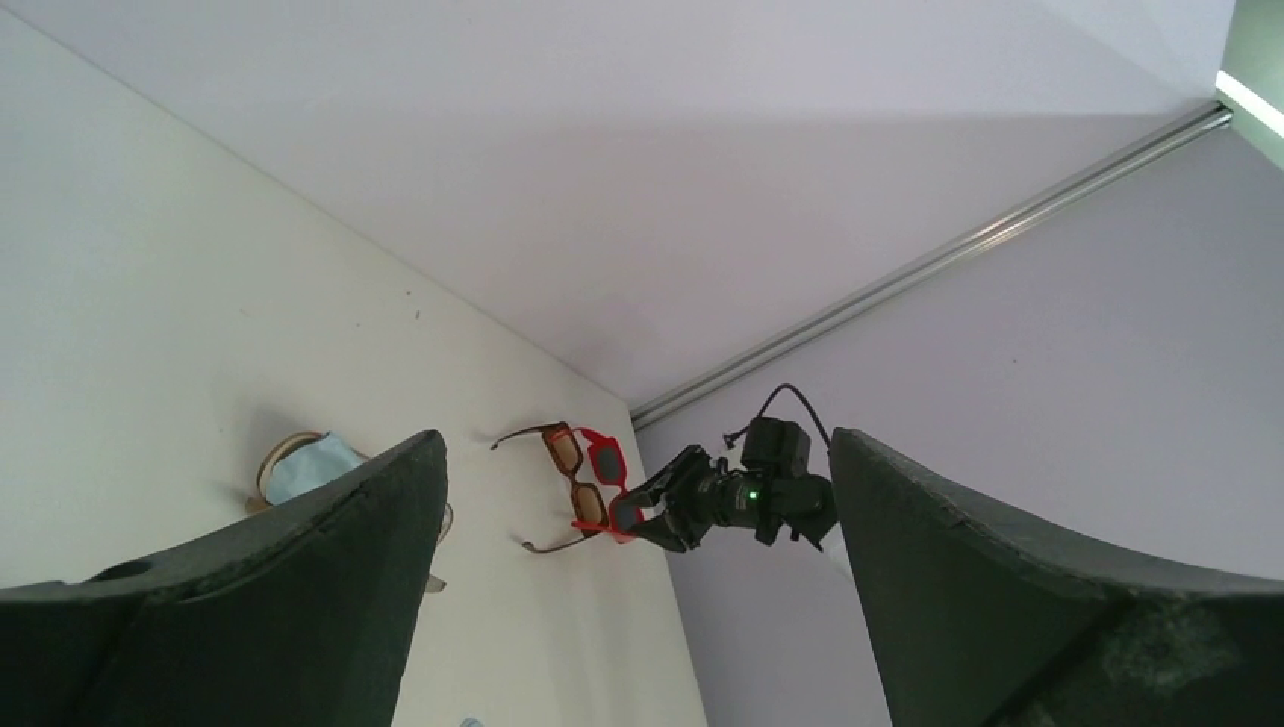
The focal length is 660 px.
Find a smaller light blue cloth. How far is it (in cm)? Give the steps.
Position in the image: (323, 461)
Opposite edges: (266, 490), (349, 447)
Apparent size = sqrt((349 - 266)^2 + (490 - 447)^2) = 93 px
Actual size ≈ 6.3 cm
Depth = focal length * actual size / apparent size = 660 * 6.3 / 93 = 44.7 cm
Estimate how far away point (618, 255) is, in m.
0.82
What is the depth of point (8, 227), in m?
0.41
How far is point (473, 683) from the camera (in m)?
0.55
